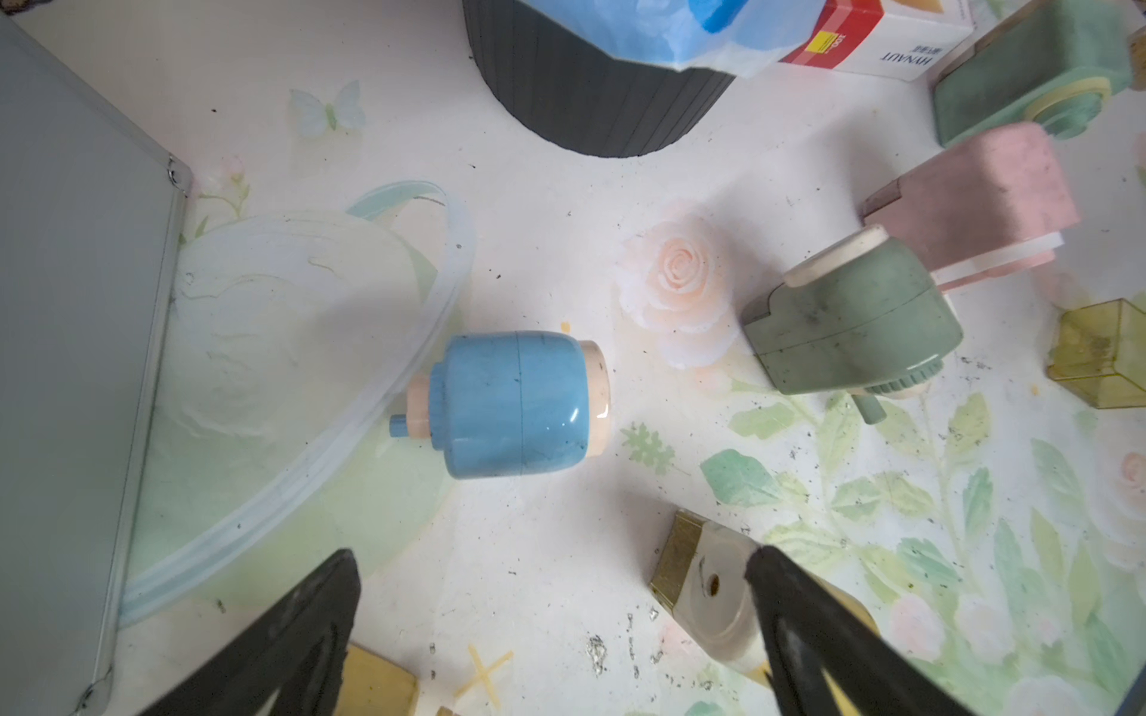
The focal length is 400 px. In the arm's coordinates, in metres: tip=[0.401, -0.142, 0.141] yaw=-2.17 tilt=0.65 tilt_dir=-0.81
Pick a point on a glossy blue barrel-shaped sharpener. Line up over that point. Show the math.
Glossy blue barrel-shaped sharpener: pixel (507, 406)
Going straight down, the gripper lands at: (523, 484)
Error right in the image ~ -0.012 m
Error up in the image ~ 0.039 m
Image right, in the arm's axes = (cos(yaw), sin(yaw)) = (cos(-2.17), sin(-2.17)) = (-0.564, -0.826)
Image up, in the arm's axes = (-sin(yaw), cos(yaw)) = (0.826, -0.564)
Move = error right * image right + error up * image up = -0.012 * (-0.564, -0.826) + 0.039 * (0.826, -0.564) = (0.039, -0.012) m
Goal = tip + move = (0.401, -0.142) + (0.039, -0.012) = (0.440, -0.154) m
Distance to move = sqrt(0.039**2 + (-0.012)**2) = 0.041 m
Lined up before moving (within 0.02 m)? 0.041 >= 0.02, so no
